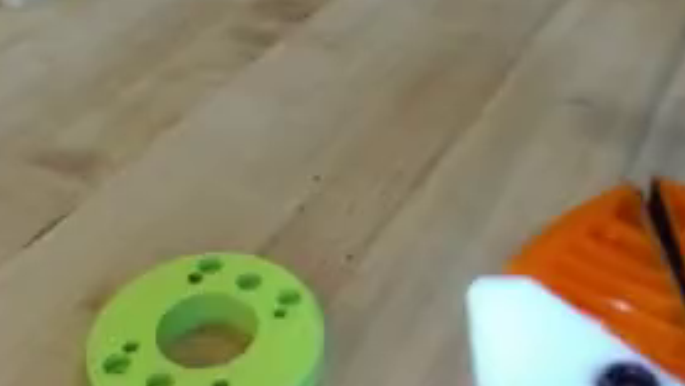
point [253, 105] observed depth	20 inches
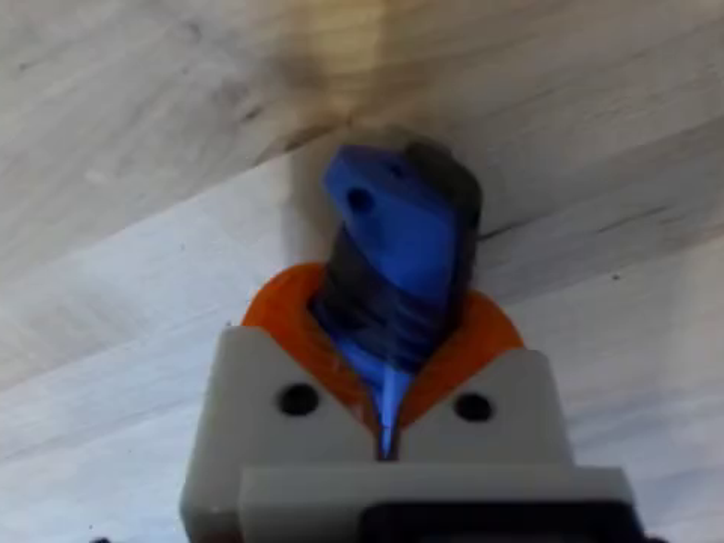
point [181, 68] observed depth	6 inches
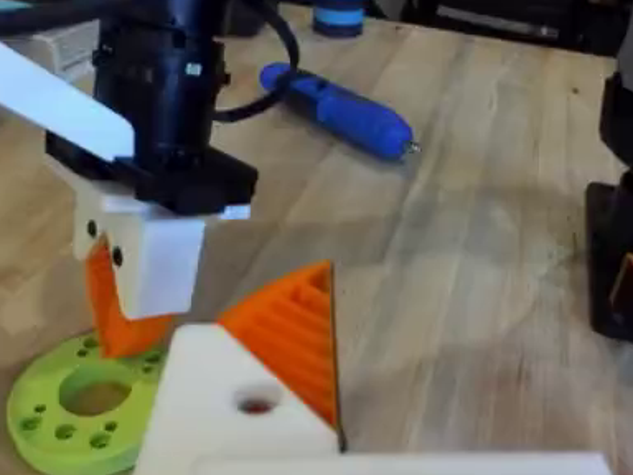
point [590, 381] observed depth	15 inches
